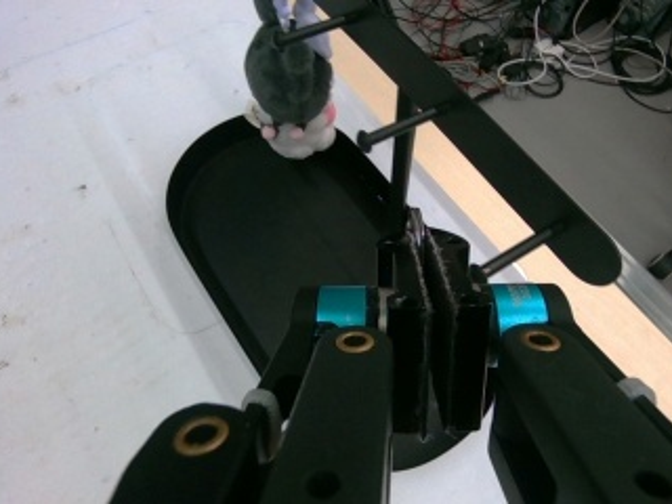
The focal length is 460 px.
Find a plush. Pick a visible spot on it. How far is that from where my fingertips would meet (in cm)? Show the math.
Where the fingertips would meet: at (407, 286), depth: about 11.2 cm
Plush: at (292, 114), depth: about 28.9 cm
Ahead = object depth - fingertip depth = 28.9 - 11.2 = 17.7 cm
Right of the fingertips: about -5.8 cm
Down from the fingertips: about -9.6 cm
Total distance = sqrt(ahead^2 + right^2 + down^2) = sqrt(17.7^2 + (-5.8)^2 + (-9.6)^2) = 21.0 cm
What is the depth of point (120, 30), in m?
0.451
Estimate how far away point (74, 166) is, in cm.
37.9
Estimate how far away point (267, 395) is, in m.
0.070
